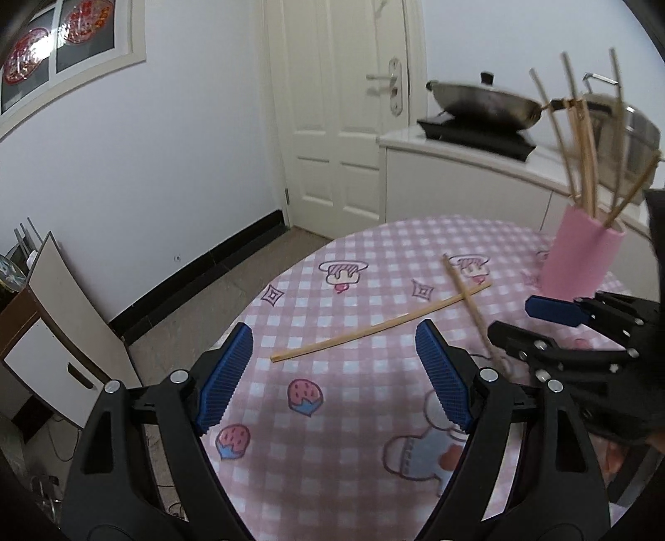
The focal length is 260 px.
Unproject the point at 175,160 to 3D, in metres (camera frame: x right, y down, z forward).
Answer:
(-0.814, -0.496, 1.068)

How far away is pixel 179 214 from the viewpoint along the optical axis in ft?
3.949

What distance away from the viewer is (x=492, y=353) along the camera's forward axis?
178 mm

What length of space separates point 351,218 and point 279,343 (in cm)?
124.6

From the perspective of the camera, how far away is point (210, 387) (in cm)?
6.9

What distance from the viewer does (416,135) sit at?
0.559 metres

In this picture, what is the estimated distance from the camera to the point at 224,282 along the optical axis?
4.447ft

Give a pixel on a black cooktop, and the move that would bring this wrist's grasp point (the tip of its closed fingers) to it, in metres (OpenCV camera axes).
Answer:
(478, 134), offset (0.303, -0.291, 0.304)

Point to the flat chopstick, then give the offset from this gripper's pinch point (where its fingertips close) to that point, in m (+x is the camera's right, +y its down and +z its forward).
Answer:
(374, 328), offset (0.035, 0.027, 0.084)

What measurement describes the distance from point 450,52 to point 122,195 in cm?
153.4

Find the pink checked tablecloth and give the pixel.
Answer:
(332, 479)

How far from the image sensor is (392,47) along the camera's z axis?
0.750 m

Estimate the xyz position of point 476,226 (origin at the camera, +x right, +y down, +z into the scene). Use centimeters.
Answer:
(20.8, -4.5, 33.6)

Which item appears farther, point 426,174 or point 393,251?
point 426,174

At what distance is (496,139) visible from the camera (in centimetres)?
41.5

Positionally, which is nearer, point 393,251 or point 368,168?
point 393,251

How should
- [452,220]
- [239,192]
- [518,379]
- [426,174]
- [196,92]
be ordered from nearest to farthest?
[518,379], [452,220], [426,174], [196,92], [239,192]

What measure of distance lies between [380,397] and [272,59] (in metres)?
1.569

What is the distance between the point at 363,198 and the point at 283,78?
815 mm

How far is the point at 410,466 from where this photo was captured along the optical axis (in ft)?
0.390
